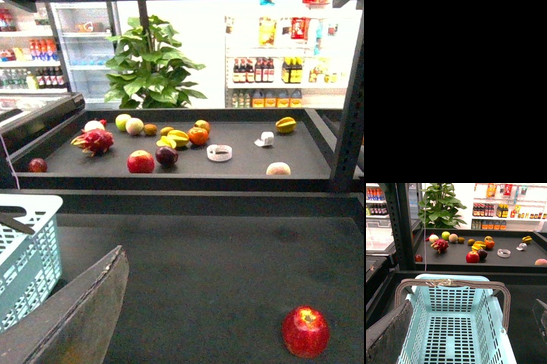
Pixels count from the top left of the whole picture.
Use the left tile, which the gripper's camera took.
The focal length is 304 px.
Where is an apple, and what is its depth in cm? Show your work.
Pixel: (306, 330)
Edge pixels: (282, 332), (329, 332)
Size in pixels = 329 - 282 = 47 px
Physical size ~ 7.7 cm
Distance = focal length * physical size / size in pixels = 304 * 7.7 / 47 = 49.8 cm
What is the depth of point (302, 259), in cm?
71.3
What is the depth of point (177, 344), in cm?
53.7
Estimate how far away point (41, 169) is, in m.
1.049
